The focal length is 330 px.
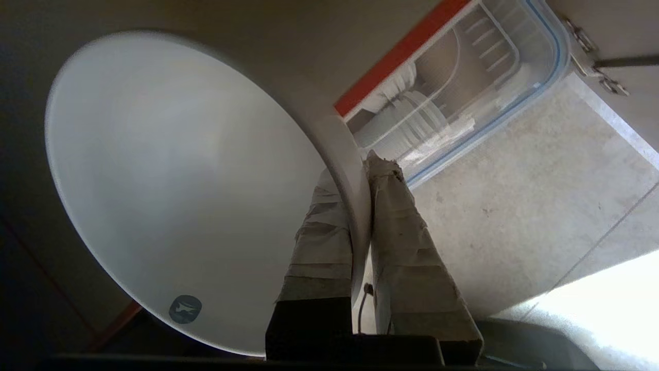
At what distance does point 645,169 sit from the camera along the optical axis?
1.738 ft

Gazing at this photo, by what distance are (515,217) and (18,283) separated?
2.526ft

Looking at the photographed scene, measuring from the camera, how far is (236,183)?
13.4cm

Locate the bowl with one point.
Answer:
(170,170)

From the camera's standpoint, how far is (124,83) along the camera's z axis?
0.324 ft

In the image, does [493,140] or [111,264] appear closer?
[111,264]

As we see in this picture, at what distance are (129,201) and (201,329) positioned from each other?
0.185 feet

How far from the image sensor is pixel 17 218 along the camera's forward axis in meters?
0.355

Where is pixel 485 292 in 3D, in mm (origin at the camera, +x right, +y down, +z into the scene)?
(328, 224, 704)

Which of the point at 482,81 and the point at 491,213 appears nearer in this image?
the point at 482,81

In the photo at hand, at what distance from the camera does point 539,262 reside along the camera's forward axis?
25.22 inches

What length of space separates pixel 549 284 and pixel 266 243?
0.702 m

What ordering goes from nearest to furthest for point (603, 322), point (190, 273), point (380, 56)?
point (190, 273) → point (380, 56) → point (603, 322)

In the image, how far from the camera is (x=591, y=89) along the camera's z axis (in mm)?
482

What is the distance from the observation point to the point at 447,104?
1.236 ft

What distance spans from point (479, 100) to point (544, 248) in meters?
0.425

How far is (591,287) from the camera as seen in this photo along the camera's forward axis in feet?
2.025

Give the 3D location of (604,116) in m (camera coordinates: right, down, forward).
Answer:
(0.441, -0.114, 0.531)
